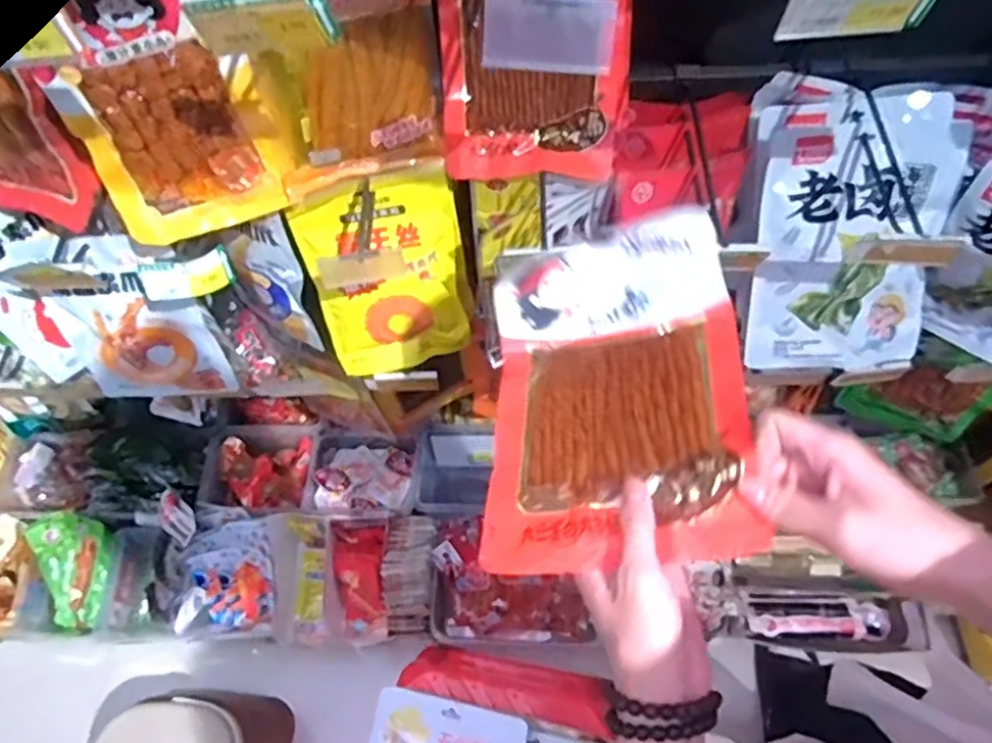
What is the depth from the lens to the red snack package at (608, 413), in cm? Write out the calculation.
Opposite edges: (664, 212), (664, 562)
Real size across the view ≈ 24.6 cm
Apparent size = 562 - 212 = 350 px
Focal length ≈ 680 px
Depth = focal length × real size / apparent size = 680 × 24.6 / 350 = 47.8 cm
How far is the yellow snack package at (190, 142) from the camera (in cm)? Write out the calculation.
Opposite edges: (69, 132), (293, 87)
Real size across the view ≈ 21.4 cm
Apparent size = √((293 - 69)² + (132 - 87)²) = 228 px
Depth = focal length × real size / apparent size = 680 × 21.4 / 228 = 63.8 cm
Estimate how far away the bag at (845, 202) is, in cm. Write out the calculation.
Opposite edges: (859, 91), (859, 372)
Real size across the view ≈ 32.2 cm
Apparent size = 372 - 91 = 281 px
Depth = focal length × real size / apparent size = 680 × 32.2 / 281 = 77.9 cm
